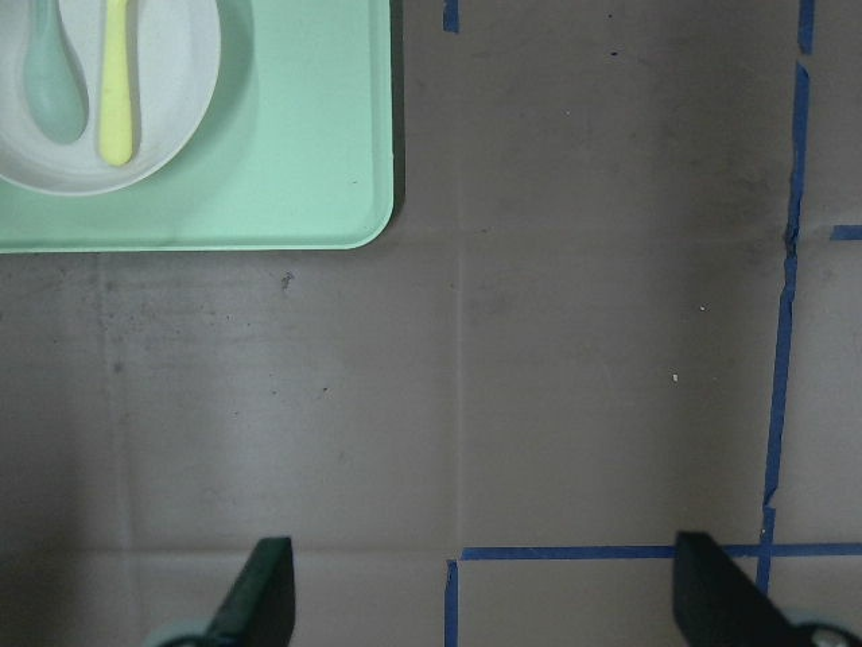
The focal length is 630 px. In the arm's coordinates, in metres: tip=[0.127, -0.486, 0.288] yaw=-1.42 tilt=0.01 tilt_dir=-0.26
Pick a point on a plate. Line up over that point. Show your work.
Plate: at (175, 46)
Where the gripper would land: (452, 369)
Error right in the picture ≈ -0.177 m
Error up in the picture ≈ 0.222 m
Picture right, in the arm's axes = (cos(yaw), sin(yaw)) = (cos(-1.42), sin(-1.42)) = (0.150, -0.989)
Picture up, in the arm's axes = (-sin(yaw), cos(yaw)) = (0.989, 0.150)
Move = error right × picture right + error up × picture up = -0.177 × (0.150, -0.989) + 0.222 × (0.989, 0.150) = (0.193, 0.208) m
Goal = tip + move = (0.127, -0.486) + (0.193, 0.208) = (0.320, -0.278) m
Distance to move = √(0.193² + 0.208²) = 0.284 m
Already lined up (within 0.02 m)? 0.284 ≥ 0.02, so no
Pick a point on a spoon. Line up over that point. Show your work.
Spoon: at (55, 90)
Where the gripper would land: (452, 369)
Error right in the picture ≈ -0.257 m
Error up in the picture ≈ 0.196 m
Picture right, in the arm's axes = (cos(yaw), sin(yaw)) = (cos(-1.42), sin(-1.42)) = (0.150, -0.989)
Picture up, in the arm's axes = (-sin(yaw), cos(yaw)) = (0.989, 0.150)
Move = error right × picture right + error up × picture up = -0.257 × (0.150, -0.989) + 0.196 × (0.989, 0.150) = (0.155, 0.284) m
Goal = tip + move = (0.127, -0.486) + (0.155, 0.284) = (0.282, -0.202) m
Distance to move = √(0.155² + 0.284²) = 0.324 m
Already lined up (within 0.02 m)? 0.324 ≥ 0.02, so no
